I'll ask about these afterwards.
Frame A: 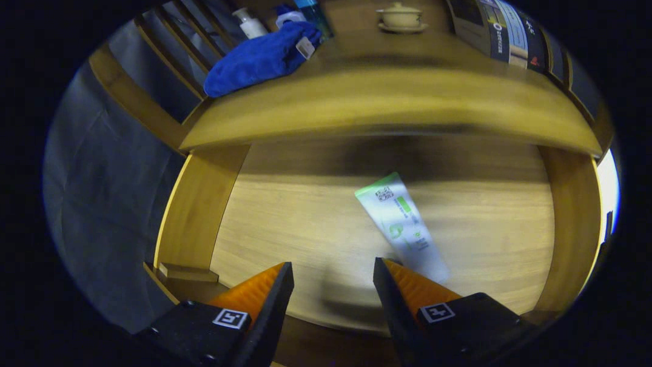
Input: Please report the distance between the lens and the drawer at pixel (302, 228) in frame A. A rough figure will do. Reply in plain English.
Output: The depth is 260 millimetres.
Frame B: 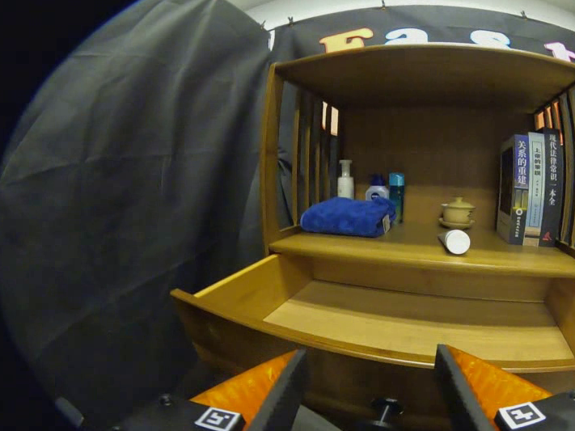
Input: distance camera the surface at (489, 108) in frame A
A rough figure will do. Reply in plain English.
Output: The camera is 122 millimetres from the surface at (489, 108) in frame A.
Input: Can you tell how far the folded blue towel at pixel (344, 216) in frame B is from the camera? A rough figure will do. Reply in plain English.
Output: 509 millimetres.
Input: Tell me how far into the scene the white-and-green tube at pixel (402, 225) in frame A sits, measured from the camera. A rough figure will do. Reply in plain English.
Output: About 219 millimetres.
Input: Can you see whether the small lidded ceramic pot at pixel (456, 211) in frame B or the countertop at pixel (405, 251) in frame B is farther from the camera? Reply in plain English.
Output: It's the small lidded ceramic pot.
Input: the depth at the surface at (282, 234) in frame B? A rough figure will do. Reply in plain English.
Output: I'd estimate 519 millimetres.
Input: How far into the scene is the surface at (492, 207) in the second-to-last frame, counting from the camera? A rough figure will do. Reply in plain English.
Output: About 190 millimetres.
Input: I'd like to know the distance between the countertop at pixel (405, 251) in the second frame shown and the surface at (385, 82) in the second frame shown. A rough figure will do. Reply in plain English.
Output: I'd say 414 millimetres.
